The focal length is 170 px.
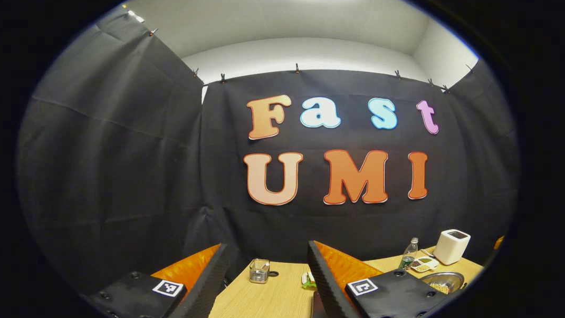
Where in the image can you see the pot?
[442, 281]

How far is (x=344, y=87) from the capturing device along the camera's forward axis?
872mm

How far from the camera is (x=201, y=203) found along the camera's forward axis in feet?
2.76

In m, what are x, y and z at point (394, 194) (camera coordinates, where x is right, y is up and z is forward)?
(0.593, -0.194, 0.722)

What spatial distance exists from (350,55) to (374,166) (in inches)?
63.67

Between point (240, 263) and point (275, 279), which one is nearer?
point (275, 279)

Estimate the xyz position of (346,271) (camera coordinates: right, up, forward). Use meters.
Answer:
(0.046, -0.085, 0.084)

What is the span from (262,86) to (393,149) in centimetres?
85.5

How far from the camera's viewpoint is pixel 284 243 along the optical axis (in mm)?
771

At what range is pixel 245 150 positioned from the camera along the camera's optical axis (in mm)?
880

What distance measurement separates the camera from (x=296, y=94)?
2.959 feet

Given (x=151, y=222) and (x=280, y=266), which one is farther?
(x=280, y=266)

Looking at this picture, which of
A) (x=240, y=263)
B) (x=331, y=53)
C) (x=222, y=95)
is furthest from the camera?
(x=331, y=53)

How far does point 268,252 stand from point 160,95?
1046 millimetres

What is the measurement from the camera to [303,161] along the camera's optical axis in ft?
2.69

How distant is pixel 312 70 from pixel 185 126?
0.84 metres

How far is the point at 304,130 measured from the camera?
84.9 centimetres

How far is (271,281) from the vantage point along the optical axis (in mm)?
525
